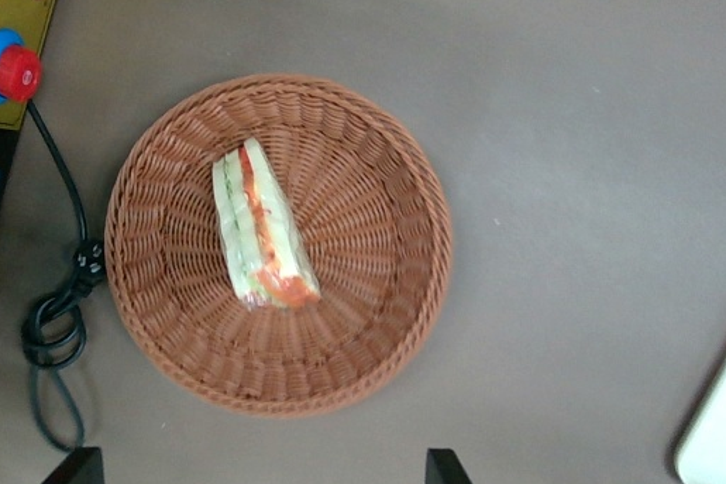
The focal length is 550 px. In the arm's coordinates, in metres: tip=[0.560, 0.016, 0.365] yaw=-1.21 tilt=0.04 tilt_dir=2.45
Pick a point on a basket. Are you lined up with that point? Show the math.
Basket: pixel (360, 185)
Where the gripper would land: (303, 288)
Gap right in the image ≈ 0.047 m
Gap up in the image ≈ 0.074 m
Image right, in the arm's axes = (cos(yaw), sin(yaw)) = (cos(-1.21), sin(-1.21)) = (0.353, -0.936)
Image up, in the arm's axes = (-sin(yaw), cos(yaw)) = (0.936, 0.353)
Move = gap right × image right + gap up × image up = 0.047 × (0.353, -0.936) + 0.074 × (0.936, 0.353) = (0.086, -0.018) m
New position = tip + move = (0.560, 0.016) + (0.086, -0.018) = (0.646, -0.002) m
Length of the move = √(0.086² + (-0.018)²) = 0.088 m
Lined up (within 0.02 m)? 0.088 ≥ 0.02, so no
